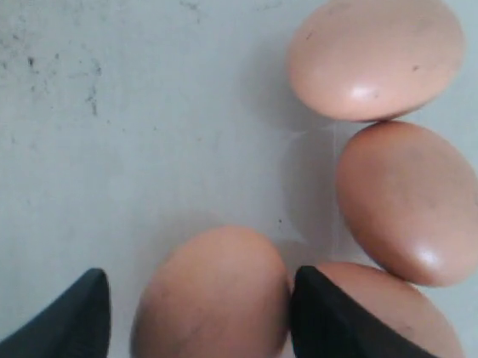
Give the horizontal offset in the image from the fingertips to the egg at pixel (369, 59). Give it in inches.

Right: 2 inches.

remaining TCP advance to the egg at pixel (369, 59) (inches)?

1 inch.

